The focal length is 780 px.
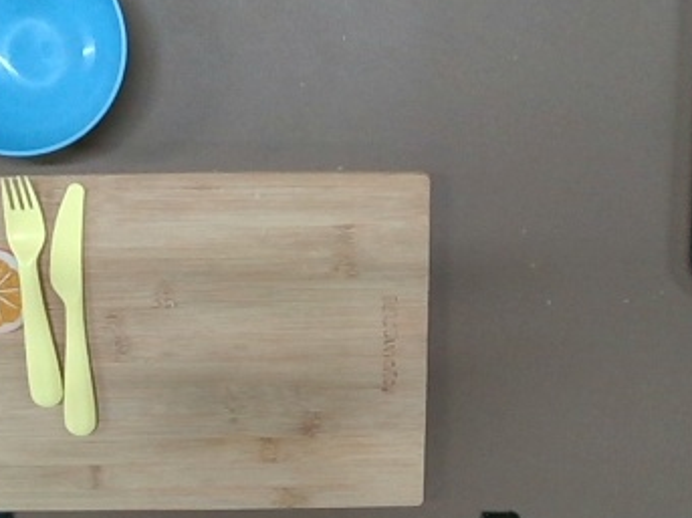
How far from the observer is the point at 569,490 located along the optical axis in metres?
0.586

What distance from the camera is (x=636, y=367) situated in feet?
1.882

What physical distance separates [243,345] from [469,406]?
0.552 feet

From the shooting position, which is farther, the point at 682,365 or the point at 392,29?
the point at 682,365

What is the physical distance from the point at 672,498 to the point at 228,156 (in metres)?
0.409

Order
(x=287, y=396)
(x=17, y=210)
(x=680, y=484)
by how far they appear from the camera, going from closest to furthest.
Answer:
(x=17, y=210), (x=287, y=396), (x=680, y=484)

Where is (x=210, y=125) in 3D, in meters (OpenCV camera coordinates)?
(-0.091, -0.090, 0.521)

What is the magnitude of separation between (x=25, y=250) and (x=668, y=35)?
0.455 meters

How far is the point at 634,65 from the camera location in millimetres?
536

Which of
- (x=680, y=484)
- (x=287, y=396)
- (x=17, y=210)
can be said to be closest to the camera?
(x=17, y=210)

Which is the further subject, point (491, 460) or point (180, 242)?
point (491, 460)

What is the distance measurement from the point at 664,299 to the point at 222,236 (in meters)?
0.314

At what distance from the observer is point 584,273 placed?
55.8 cm

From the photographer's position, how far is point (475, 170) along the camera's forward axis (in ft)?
1.771

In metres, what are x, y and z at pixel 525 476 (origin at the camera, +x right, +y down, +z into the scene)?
(0.130, 0.158, 0.582)

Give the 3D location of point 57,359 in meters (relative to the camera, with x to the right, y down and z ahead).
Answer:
(-0.196, 0.068, 0.521)

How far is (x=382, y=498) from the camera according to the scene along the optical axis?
1.845 ft

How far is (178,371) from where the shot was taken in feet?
1.753

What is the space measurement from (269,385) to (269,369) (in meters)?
0.012

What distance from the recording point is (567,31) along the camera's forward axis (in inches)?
20.78

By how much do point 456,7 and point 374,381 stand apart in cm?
26.0

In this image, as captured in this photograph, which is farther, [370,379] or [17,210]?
[370,379]

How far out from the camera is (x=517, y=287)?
556mm
